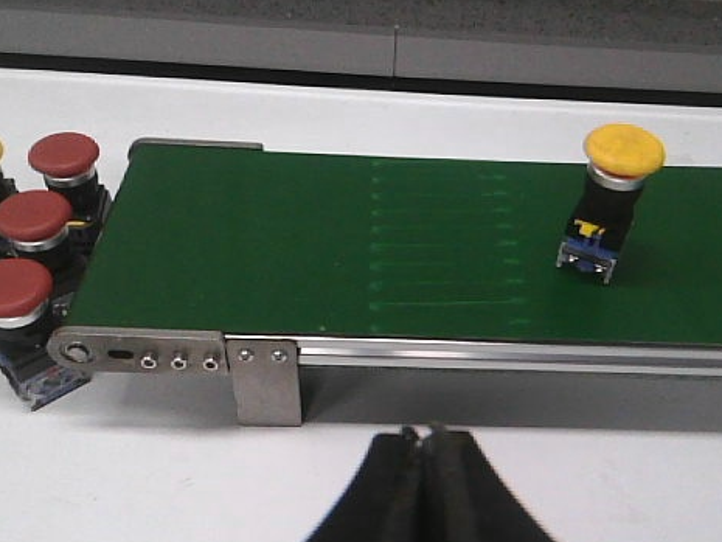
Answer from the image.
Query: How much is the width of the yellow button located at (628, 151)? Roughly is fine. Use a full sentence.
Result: The breadth of the yellow button located at (628, 151) is about 4cm.
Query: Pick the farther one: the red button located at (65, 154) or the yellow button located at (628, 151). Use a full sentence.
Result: Out of the red button located at (65, 154) and the yellow button located at (628, 151), the one further from the camera is the red button.
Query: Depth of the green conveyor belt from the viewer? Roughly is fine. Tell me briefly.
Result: The green conveyor belt sits 41cm from the camera.
